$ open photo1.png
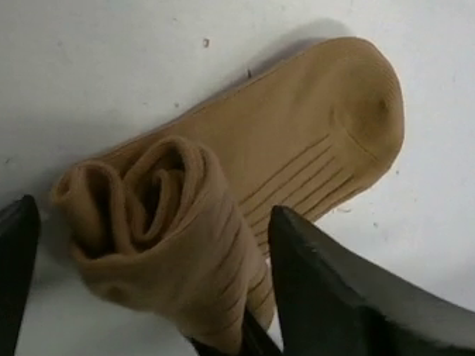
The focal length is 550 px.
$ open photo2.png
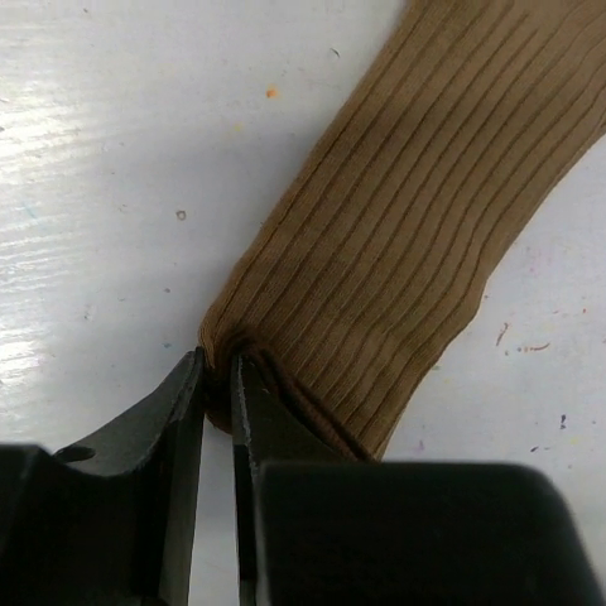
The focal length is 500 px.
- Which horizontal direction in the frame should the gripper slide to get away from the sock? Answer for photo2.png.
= left
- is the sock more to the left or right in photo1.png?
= left
